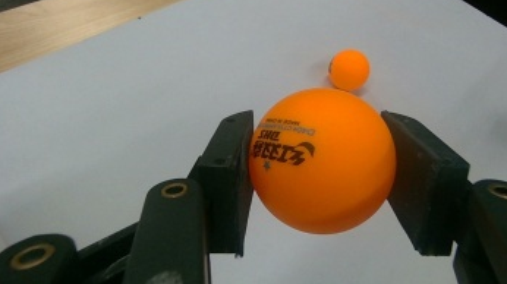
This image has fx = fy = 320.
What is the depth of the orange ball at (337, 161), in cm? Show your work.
Real size: about 4.0 cm
Opposite edges: (249, 161), (394, 161)
Apparent size = 394 - 249 = 145 px
Depth = focal length * real size / apparent size = 320 * 4.0 / 145 = 8.8 cm
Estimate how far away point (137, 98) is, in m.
0.281
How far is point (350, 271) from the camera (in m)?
0.234
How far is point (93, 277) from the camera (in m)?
0.063
